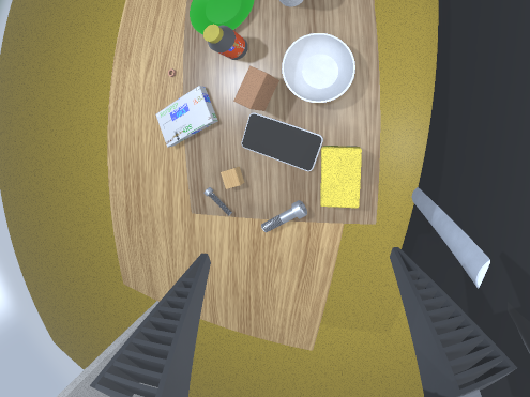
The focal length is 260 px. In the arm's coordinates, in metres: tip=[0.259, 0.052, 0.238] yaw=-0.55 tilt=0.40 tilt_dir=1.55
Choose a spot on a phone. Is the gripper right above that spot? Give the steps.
Phone: at (282, 141)
Going straight down, the gripper lands at: (331, 167)
Gap right in the image ≈ -0.090 m
Gap up in the image ≈ 0.041 m
Image right, in the arm's axes = (cos(yaw), sin(yaw)) = (cos(-0.55), sin(-0.55)) = (0.853, -0.523)
Image up, in the arm's axes = (-sin(yaw), cos(yaw)) = (0.523, 0.853)
Move = gap right × image right + gap up × image up = -0.090 × (0.853, -0.523) + 0.041 × (0.523, 0.853) = (-0.055, 0.082) m
Goal = tip + move = (0.259, 0.052) + (-0.055, 0.082) = (0.204, 0.134) m
Distance to move = √((-0.055)² + 0.082²) = 0.099 m
Lined up (within 0.02 m)? 0.099 ≥ 0.02, so no
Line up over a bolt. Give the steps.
Bolt: at (286, 216)
Going straight down, the gripper lands at: (331, 167)
Gap right in the image ≈ -0.083 m
Gap up in the image ≈ -0.093 m
Image right, in the arm's axes = (cos(yaw), sin(yaw)) = (cos(-0.55), sin(-0.55)) = (0.853, -0.523)
Image up, in the arm's axes = (-sin(yaw), cos(yaw)) = (0.523, 0.853)
Move = gap right × image right + gap up × image up = -0.083 × (0.853, -0.523) + (-0.093) × (0.523, 0.853) = (-0.119, -0.036) m
Goal = tip + move = (0.259, 0.052) + (-0.119, -0.036) = (0.140, 0.016) m
Distance to move = √((-0.119)² + (-0.036)²) = 0.124 m
Lined up before moving (within 0.02 m)? 0.124 ≥ 0.02, so no
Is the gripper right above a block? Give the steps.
Block: at (232, 178)
Going straight down, the gripper lands at: (331, 167)
Gap right in the image ≈ -0.184 m
Gap up in the image ≈ -0.024 m
Image right, in the arm's axes = (cos(yaw), sin(yaw)) = (cos(-0.55), sin(-0.55)) = (0.853, -0.523)
Image up, in the arm's axes = (-sin(yaw), cos(yaw)) = (0.523, 0.853)
Move = gap right × image right + gap up × image up = -0.184 × (0.853, -0.523) + (-0.024) × (0.523, 0.853) = (-0.170, 0.076) m
Goal = tip + move = (0.259, 0.052) + (-0.170, 0.076) = (0.089, 0.128) m
Distance to move = √((-0.170)² + 0.076²) = 0.186 m
Lined up (within 0.02 m)? 0.186 ≥ 0.02, so no
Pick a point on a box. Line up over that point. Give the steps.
Box: at (256, 89)
Going straight down, the gripper lands at: (331, 167)
Gap right in the image ≈ -0.112 m
Gap up in the image ≈ 0.129 m
Image right, in the arm's axes = (cos(yaw), sin(yaw)) = (cos(-0.55), sin(-0.55)) = (0.853, -0.523)
Image up, in the arm's axes = (-sin(yaw), cos(yaw)) = (0.523, 0.853)
Move = gap right × image right + gap up × image up = -0.112 × (0.853, -0.523) + 0.129 × (0.523, 0.853) = (-0.028, 0.169) m
Goal = tip + move = (0.259, 0.052) + (-0.028, 0.169) = (0.231, 0.221) m
Distance to move = √((-0.028)² + 0.169²) = 0.171 m
Lined up before moving (within 0.02 m)? 0.171 ≥ 0.02, so no
